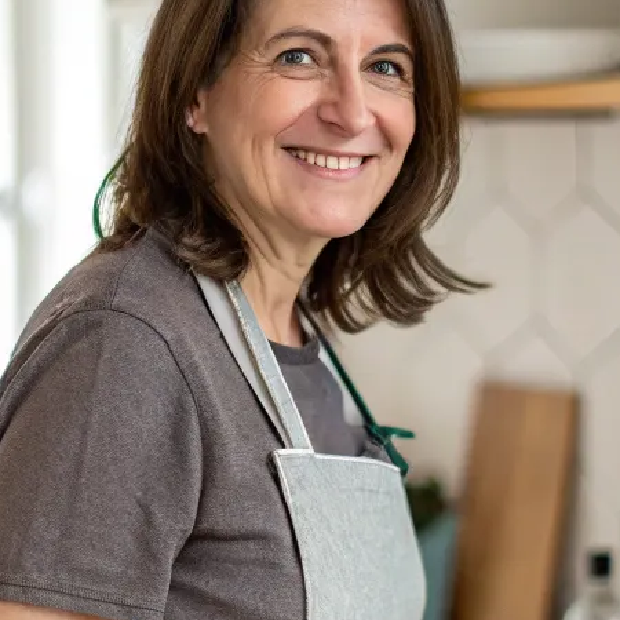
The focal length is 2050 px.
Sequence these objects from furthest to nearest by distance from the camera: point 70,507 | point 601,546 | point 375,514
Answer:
point 601,546 → point 375,514 → point 70,507

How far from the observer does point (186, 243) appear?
4.59 feet

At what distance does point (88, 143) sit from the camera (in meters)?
3.59

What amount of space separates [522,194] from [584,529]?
42 centimetres

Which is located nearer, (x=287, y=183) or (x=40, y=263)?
(x=287, y=183)

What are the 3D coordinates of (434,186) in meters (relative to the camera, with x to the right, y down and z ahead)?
(0.09, -0.09, 1.56)

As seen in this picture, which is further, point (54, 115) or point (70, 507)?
point (54, 115)

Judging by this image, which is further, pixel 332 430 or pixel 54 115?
pixel 54 115

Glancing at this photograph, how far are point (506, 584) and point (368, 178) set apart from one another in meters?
1.18

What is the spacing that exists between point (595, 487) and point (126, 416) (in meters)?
1.27

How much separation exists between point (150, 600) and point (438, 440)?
1.47 m

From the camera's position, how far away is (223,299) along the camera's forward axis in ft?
4.63

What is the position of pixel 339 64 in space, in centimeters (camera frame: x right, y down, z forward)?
(2, -17, 141)

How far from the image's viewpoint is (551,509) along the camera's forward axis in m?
2.47

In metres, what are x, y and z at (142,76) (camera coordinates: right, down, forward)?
(-0.12, -0.16, 1.43)

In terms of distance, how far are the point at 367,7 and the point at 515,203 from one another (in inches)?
45.6

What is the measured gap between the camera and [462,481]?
263 cm

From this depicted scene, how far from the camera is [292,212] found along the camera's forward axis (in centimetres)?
142

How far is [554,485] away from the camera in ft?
8.11

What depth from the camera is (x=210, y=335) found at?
137cm

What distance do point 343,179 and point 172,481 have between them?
26cm

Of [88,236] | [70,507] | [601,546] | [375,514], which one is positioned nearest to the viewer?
[70,507]

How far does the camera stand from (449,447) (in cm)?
269
